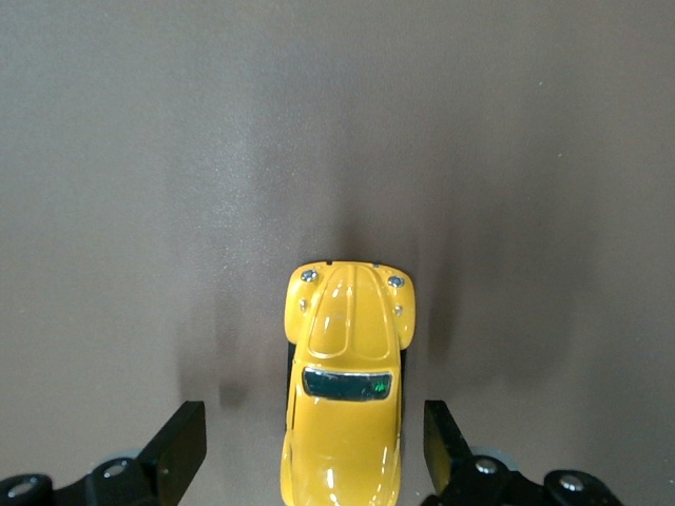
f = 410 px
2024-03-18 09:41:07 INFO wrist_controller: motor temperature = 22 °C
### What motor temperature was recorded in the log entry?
The recorded motor temperature was 22 °C.

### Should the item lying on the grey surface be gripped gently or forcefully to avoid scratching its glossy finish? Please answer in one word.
Gently

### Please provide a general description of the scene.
A glossy yellow toy car with a dark windshield rests on a plain grey surface, with its front pointing towards the top of the picture. Two black gripper fingers with metal screws are visible at the lower left and lower right, on either side of the car. The rest of the surface is empty apart from soft shadows and reflections.

### Is the yellow beetle car at (x=343, y=391) less than 82 millimeters from the camera?
No.

### distance the yellow beetle car at (x=343, y=391) and the spot at (x=418, y=176)
[millimeters] Use a full sentence.
The actual distance between the yellow beetle car at (x=343, y=391) and the spot at (x=418, y=176) is close to 80 millimeters.

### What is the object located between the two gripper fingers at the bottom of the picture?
A yellow toy car

